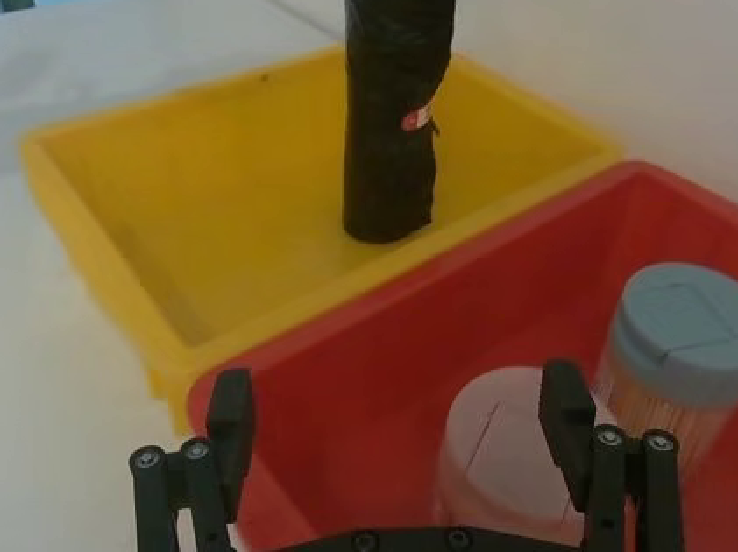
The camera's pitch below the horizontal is 43°.
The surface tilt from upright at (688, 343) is 85°.
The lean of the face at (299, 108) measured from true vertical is 5°.
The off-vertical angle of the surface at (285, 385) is 2°.
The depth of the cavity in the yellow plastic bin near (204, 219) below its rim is 7.0 centimeters.
